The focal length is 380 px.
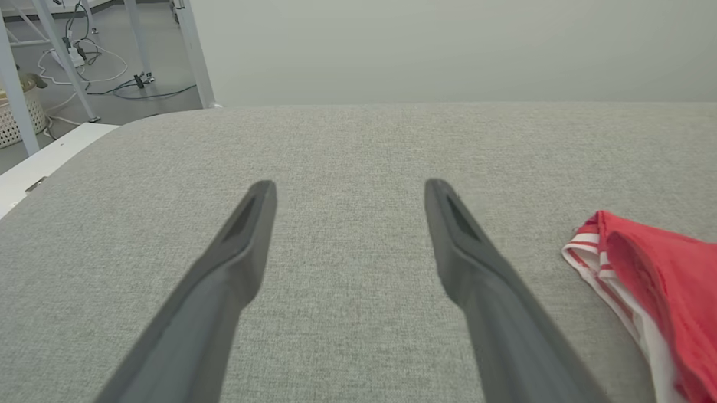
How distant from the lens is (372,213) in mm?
276

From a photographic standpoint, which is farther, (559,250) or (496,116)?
(496,116)

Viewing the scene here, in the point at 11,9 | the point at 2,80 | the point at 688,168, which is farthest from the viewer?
the point at 11,9

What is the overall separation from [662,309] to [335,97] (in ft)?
1.93

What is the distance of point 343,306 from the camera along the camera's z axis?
0.22 meters

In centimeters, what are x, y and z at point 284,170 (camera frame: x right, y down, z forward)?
(-6.4, -2.8, 32.2)

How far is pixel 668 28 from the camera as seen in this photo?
56.3cm

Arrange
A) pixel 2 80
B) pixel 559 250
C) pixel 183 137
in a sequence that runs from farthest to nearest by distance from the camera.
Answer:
pixel 2 80 → pixel 183 137 → pixel 559 250

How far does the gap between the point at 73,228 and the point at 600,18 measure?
72.9 centimetres

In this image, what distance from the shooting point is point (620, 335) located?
0.671ft

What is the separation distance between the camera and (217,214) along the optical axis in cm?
28.2

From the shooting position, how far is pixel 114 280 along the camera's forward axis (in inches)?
9.44

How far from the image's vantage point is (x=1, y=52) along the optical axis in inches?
30.94

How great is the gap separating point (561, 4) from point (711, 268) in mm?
510

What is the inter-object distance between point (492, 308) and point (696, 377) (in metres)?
0.14

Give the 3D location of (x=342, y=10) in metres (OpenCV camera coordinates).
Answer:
(-0.024, -0.310, 0.577)

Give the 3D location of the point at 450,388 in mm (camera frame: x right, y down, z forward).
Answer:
(44, 89, 189)

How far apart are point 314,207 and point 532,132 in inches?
8.95

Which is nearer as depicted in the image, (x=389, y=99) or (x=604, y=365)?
(x=604, y=365)

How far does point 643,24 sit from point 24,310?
81.0cm

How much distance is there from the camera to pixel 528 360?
65mm

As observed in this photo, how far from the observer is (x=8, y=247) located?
0.27m

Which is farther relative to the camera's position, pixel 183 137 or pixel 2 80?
pixel 2 80
